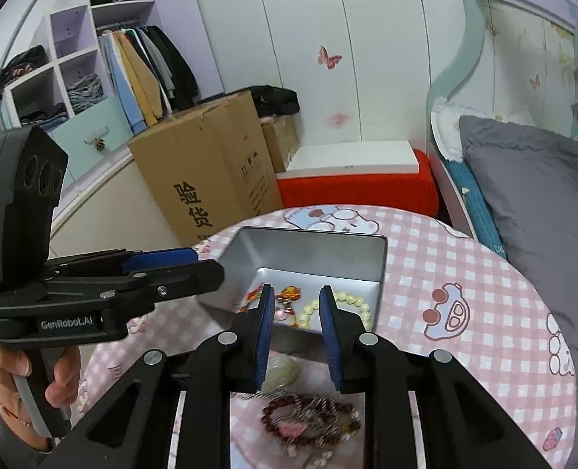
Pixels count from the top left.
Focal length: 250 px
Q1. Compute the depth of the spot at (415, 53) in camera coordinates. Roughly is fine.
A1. 84 centimeters

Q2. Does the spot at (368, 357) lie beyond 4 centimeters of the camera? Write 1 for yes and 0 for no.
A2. 1

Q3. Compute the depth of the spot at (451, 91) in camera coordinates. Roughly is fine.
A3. 89 centimeters

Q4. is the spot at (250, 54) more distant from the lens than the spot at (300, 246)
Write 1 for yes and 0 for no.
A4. 1

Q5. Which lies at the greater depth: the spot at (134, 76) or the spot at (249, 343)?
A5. the spot at (134, 76)

